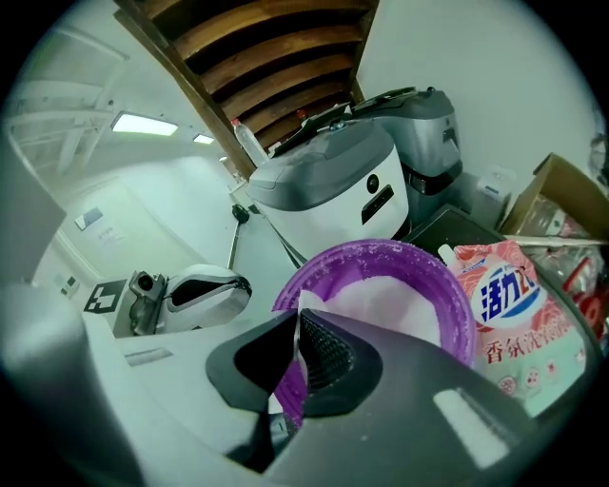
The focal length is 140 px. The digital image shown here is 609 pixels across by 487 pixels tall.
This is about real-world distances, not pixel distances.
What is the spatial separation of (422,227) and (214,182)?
4.365 m

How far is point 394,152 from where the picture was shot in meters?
0.367

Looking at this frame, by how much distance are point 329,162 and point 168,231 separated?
8.226 feet

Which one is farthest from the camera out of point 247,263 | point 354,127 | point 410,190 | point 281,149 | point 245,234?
point 245,234

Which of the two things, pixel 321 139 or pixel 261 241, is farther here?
pixel 261 241

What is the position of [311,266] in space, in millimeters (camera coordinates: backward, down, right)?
(-158, 31, 10)

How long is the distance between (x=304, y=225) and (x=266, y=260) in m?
1.915

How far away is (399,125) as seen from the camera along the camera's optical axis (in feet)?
1.619

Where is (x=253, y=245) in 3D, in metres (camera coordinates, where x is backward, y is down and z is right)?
(-2.684, 0.127, -0.940)

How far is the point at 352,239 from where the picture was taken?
1.312ft

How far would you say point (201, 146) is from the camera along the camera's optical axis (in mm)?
3259

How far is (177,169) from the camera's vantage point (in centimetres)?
221.8

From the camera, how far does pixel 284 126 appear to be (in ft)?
4.034

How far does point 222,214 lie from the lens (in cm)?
322.0

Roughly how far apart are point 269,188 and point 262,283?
176.9cm

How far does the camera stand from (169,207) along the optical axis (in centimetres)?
184.1

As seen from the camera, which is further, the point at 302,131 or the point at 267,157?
the point at 267,157
